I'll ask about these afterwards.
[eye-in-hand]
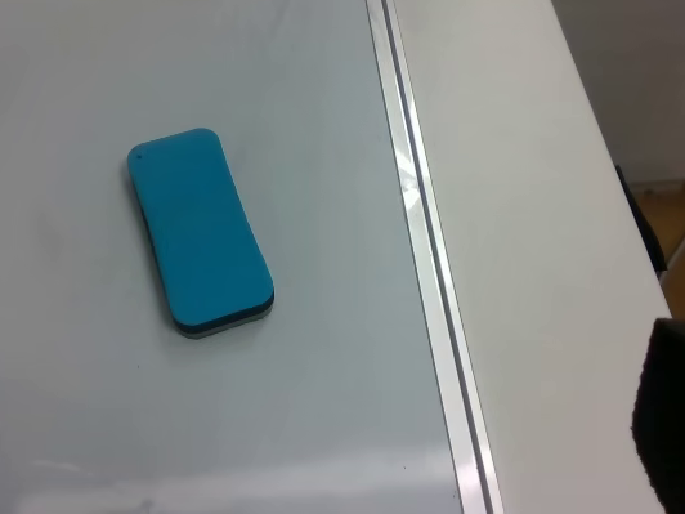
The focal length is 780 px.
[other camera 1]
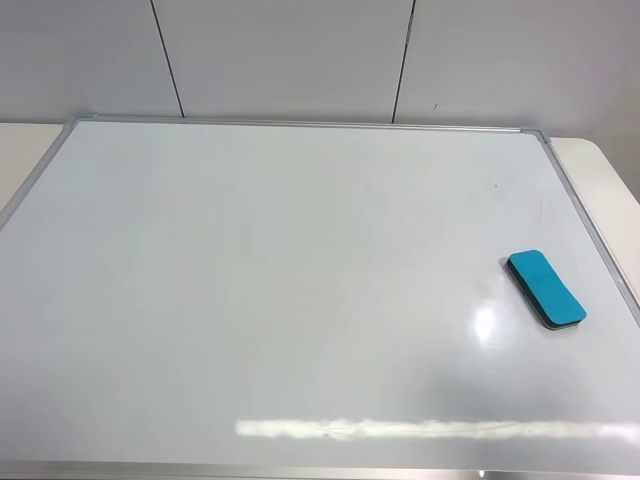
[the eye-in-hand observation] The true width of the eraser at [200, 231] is five centimetres.
